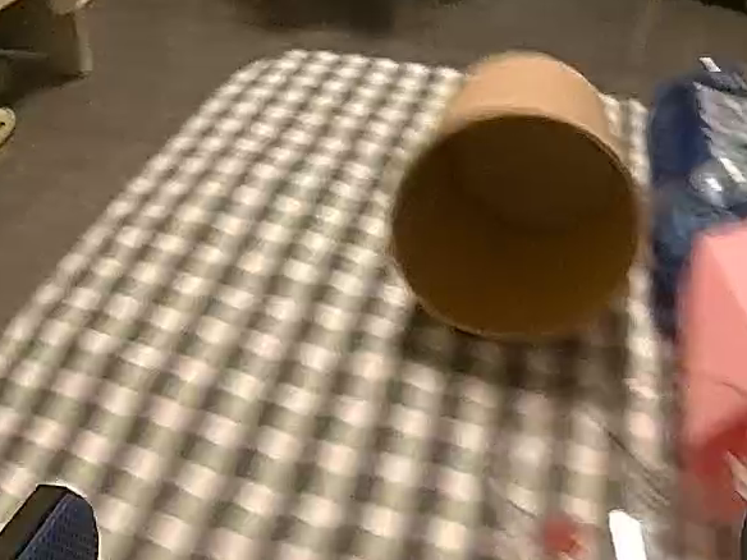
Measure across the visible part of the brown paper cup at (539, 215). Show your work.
Real size: about 9.3 cm
Edge pixels: (424, 143), (629, 272)
Size in pixels = sqrt((629 - 424)^2 + (272 - 143)^2) = 242 px
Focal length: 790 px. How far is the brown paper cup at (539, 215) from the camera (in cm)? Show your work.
Distance = focal length * real size / size in pixels = 790 * 9.3 / 242 = 30.4 cm
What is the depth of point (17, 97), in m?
1.492
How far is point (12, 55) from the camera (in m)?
1.568
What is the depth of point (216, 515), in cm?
21.6
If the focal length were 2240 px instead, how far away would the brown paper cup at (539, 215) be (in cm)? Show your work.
Distance = focal length * real size / size in pixels = 2240 * 9.3 / 242 = 86.1 cm
